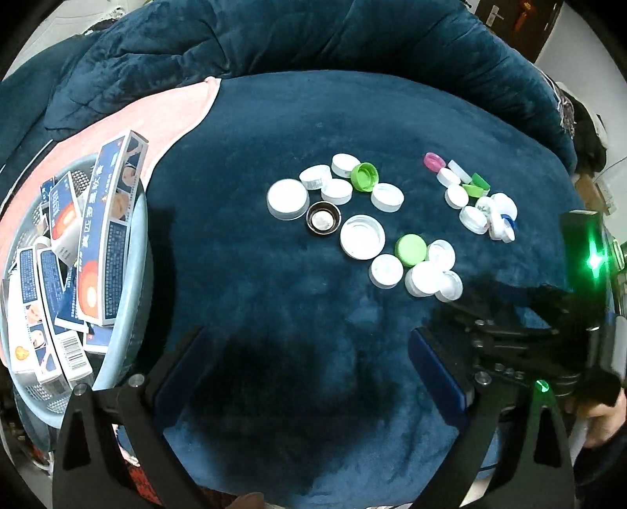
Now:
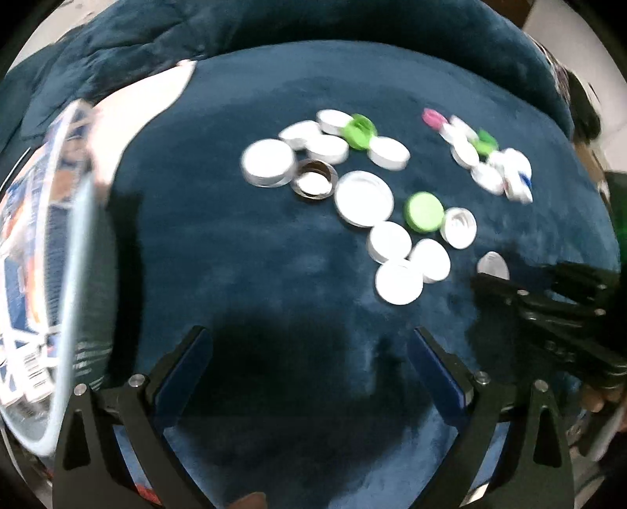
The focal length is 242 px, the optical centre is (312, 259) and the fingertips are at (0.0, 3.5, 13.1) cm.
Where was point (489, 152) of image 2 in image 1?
[479, 195]
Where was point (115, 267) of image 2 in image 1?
[150, 271]
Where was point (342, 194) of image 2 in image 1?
[344, 232]
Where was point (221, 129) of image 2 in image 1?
[244, 160]
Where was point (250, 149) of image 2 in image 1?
[272, 187]
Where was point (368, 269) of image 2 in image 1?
[360, 293]
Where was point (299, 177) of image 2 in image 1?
[311, 215]
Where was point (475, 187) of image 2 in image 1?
[460, 228]
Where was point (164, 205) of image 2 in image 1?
[194, 224]
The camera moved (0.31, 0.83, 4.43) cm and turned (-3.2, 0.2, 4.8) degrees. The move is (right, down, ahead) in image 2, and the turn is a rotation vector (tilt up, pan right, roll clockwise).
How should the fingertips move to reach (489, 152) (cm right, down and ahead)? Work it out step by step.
In image 1: (479, 195)
Lens distortion: too large to triangulate
Depth ≈ 20.0 cm
Right of the camera ≈ 20.1 cm
Down from the camera ≈ -12.3 cm
Offset = (right, down, depth) − fingertips = (20.1, -12.3, 20.0) − (0.0, 3.5, 13.1) = (20.1, -15.8, 6.9) cm
If I closed now, would that point be between the fingertips? no
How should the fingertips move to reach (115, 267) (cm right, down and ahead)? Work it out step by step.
In image 1: (150, 271)
Lens distortion: too large to triangulate
Depth ≈ 13.6 cm
Right of the camera ≈ -14.8 cm
Down from the camera ≈ 0.6 cm
Offset = (right, down, depth) − fingertips = (-14.8, 0.6, 13.6) − (0.0, 3.5, 13.1) = (-14.8, -2.9, 0.5) cm
If I closed now, would that point be between the fingertips? no
